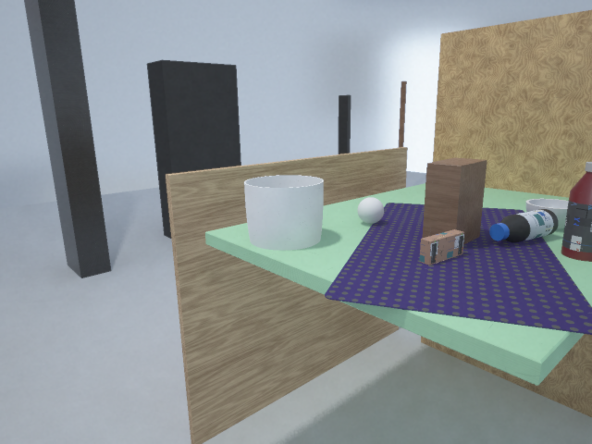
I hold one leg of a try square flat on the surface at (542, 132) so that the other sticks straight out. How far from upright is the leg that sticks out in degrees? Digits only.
90

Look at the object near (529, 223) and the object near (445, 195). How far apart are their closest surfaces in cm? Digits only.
2.9

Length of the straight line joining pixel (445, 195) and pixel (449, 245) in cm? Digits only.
9.5

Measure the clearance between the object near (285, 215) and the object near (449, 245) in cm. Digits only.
19.0

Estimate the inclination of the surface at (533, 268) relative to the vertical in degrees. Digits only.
90

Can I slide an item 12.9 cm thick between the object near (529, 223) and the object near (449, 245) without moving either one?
No.

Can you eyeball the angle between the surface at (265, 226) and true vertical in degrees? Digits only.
3

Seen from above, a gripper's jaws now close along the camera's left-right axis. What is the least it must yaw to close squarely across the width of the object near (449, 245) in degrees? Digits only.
56

